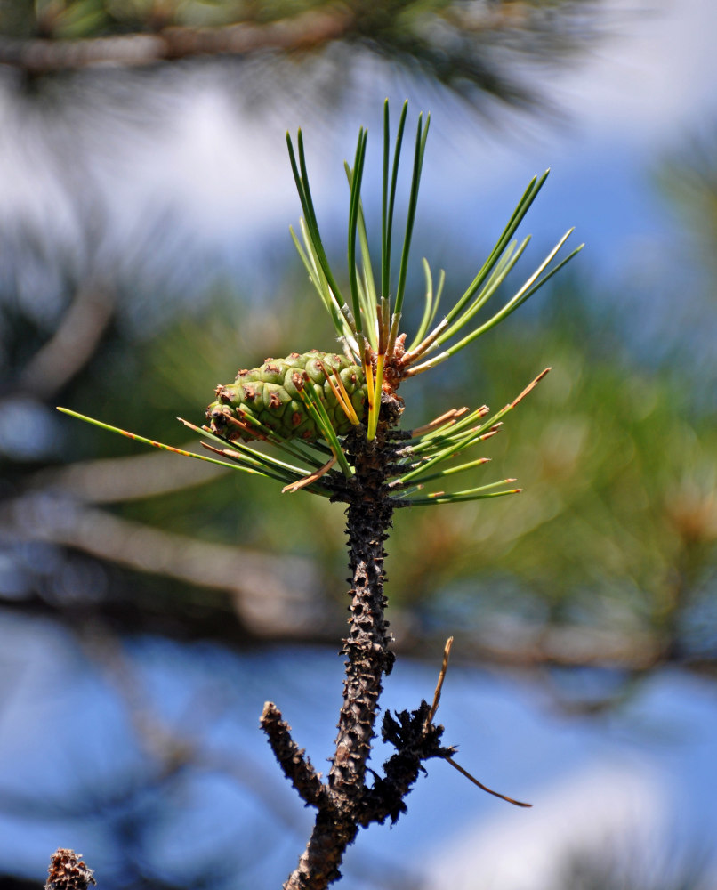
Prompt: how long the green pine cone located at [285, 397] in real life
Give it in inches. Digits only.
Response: 1.9

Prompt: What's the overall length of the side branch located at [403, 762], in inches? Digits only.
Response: 1.5

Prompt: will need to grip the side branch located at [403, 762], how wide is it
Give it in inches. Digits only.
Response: 0.6

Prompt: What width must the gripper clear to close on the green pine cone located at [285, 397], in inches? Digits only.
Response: 0.9

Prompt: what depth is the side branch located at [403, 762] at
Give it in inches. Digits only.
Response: 14.2

